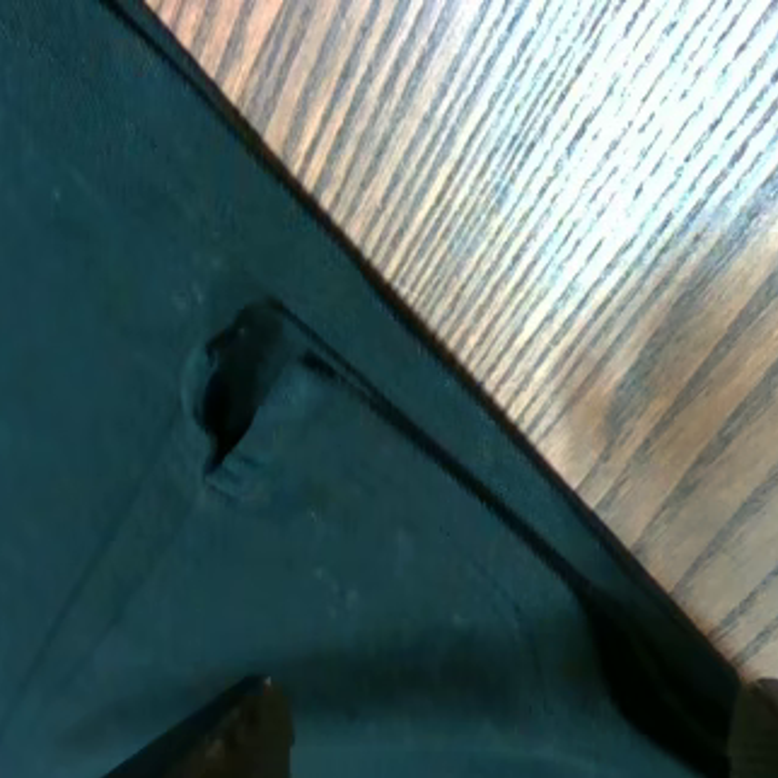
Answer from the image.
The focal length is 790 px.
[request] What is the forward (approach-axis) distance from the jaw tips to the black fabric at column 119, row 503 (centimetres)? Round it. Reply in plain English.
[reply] Moving straight along its axis, the tool tip reaches the level of the black fabric at column 119, row 503 after 11 centimetres.
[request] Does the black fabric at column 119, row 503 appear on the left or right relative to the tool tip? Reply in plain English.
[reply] To center on the black fabric at column 119, row 503, the arm must translate left.
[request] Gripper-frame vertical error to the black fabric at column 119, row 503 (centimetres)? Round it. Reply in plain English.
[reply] The TCP, moving up or down in the gripper's own frame to center on the black fabric at column 119, row 503, needs to go 4 centimetres down.
